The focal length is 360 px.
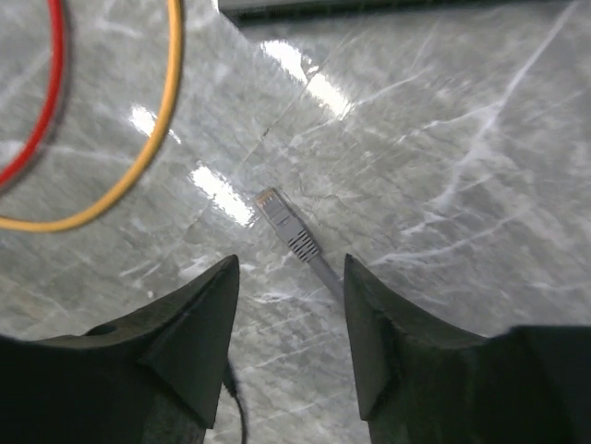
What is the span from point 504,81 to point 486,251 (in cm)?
8.1

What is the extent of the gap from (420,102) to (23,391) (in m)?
0.178

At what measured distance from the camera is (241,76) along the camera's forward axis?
7.40 inches

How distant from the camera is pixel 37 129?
0.672ft

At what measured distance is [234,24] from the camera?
184mm

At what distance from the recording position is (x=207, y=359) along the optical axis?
10.0cm

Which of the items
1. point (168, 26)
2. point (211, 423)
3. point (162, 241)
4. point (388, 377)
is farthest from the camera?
point (162, 241)

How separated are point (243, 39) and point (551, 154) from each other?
160 mm

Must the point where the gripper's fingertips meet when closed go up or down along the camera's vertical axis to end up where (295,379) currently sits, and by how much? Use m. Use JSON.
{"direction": "down", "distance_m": 0.075}

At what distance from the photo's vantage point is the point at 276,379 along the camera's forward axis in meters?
0.215

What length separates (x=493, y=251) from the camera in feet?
0.594

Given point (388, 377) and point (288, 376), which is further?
point (288, 376)

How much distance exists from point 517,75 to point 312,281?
14.1 centimetres

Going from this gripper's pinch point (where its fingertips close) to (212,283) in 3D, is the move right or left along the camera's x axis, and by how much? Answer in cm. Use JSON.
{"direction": "left", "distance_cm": 2.2}

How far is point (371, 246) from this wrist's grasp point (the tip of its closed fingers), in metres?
0.059

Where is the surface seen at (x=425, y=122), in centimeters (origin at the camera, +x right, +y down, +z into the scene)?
(6.0, -4.7, 17.6)

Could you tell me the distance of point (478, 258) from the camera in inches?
7.20

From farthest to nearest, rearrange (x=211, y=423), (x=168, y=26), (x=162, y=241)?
(x=162, y=241), (x=168, y=26), (x=211, y=423)

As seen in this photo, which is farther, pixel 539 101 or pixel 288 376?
pixel 288 376

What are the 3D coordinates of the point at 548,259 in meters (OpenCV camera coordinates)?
(0.121, 0.019, 0.177)

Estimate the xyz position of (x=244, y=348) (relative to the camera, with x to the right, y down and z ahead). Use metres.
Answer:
(-0.035, 0.076, 0.216)

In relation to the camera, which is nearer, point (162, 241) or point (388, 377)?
point (388, 377)

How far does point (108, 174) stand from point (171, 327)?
166 millimetres

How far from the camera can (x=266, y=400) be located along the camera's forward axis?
0.219 metres

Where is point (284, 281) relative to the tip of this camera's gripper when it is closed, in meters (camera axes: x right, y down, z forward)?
(-0.004, 0.016, 0.054)

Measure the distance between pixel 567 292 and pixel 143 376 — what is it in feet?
0.646

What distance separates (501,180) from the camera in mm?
175
